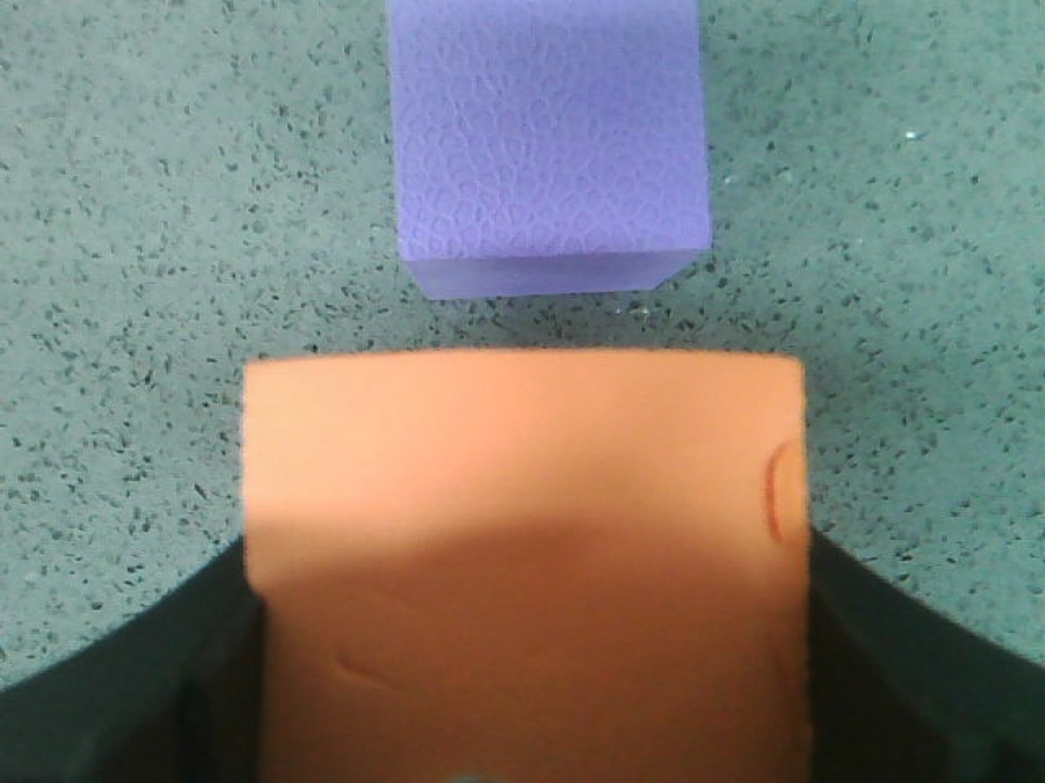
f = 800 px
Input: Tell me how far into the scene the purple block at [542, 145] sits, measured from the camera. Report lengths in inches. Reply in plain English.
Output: About 6.1in.
